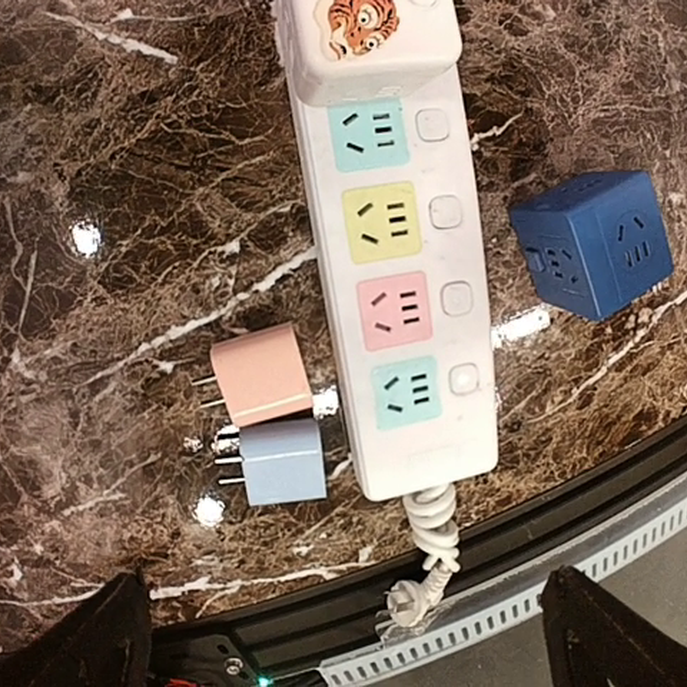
(1) Starting at the tiger adapter in the picture, which horizontal direction leads toward the cube located at x=593, y=242, left or right?
Solution: right
(2) If a pointer landed on the tiger adapter when it was meant for the cube located at x=593, y=242, which direction would correct it, left or right?
Solution: right
